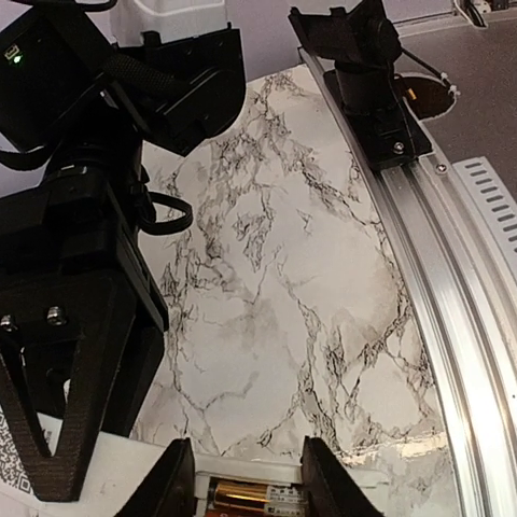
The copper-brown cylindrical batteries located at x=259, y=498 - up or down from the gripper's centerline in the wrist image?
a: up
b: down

b

